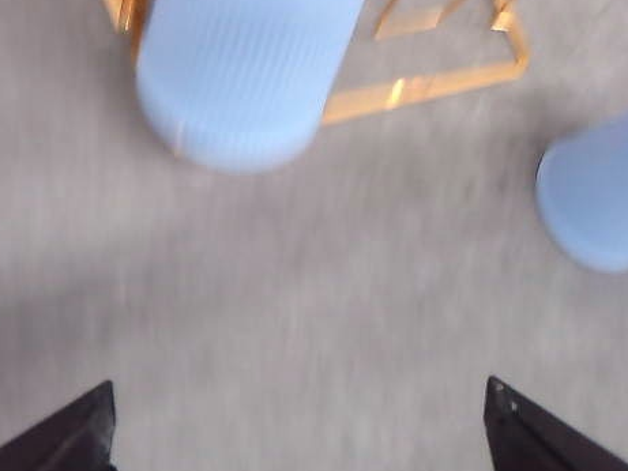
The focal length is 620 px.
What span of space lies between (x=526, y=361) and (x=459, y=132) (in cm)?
13.2

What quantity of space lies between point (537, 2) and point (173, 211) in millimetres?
279

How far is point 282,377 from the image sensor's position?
28.3 centimetres

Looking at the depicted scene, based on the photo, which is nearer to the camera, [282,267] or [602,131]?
[282,267]

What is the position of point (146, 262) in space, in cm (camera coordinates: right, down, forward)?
(-7.6, 1.2, 28.0)

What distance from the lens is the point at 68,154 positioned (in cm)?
28.3

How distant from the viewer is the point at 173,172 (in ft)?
0.973

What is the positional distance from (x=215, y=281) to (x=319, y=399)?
7.3cm

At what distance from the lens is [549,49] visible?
400 mm

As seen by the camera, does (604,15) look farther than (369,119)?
Yes

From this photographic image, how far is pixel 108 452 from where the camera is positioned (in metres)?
0.114

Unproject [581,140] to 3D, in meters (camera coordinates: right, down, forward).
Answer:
(0.147, -0.052, 0.348)

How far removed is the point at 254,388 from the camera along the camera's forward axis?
277mm

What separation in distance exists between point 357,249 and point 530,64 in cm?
17.6

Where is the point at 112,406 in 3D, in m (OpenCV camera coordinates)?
(-0.038, 0.032, 0.115)

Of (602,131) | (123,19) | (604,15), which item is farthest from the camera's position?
(604,15)

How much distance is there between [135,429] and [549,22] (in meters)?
0.349

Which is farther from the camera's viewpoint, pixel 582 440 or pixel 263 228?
pixel 263 228

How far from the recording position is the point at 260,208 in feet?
1.001

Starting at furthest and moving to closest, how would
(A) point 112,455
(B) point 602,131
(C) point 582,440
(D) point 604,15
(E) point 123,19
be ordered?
(D) point 604,15, (B) point 602,131, (E) point 123,19, (A) point 112,455, (C) point 582,440

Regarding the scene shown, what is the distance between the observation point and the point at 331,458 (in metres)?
0.278

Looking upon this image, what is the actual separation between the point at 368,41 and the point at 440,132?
2.61 inches

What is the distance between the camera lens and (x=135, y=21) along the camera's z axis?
29.8cm
